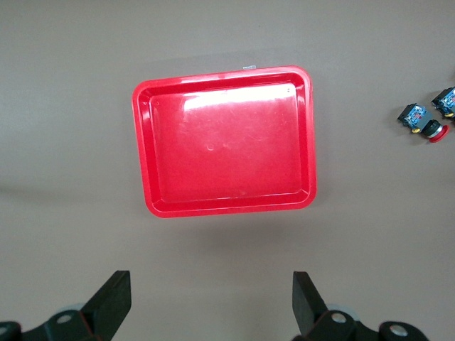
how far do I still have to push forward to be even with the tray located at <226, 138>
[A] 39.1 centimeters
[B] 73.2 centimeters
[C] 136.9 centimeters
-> [A]
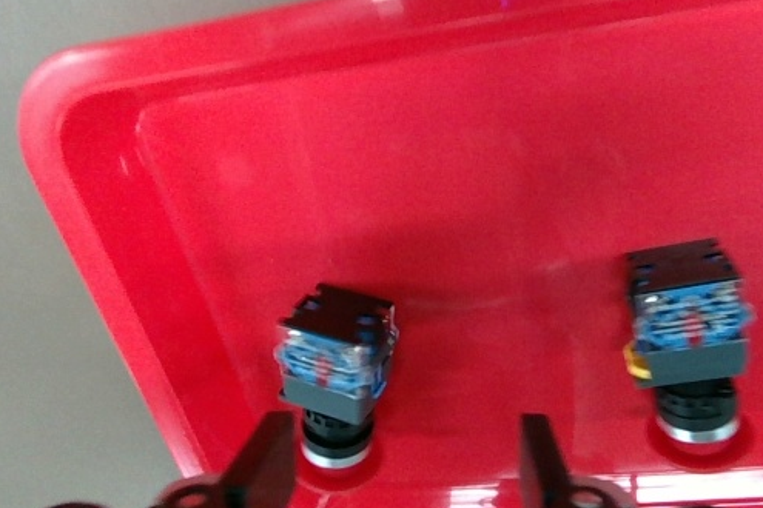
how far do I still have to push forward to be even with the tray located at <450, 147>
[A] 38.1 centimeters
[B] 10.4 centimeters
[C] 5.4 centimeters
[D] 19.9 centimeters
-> [C]
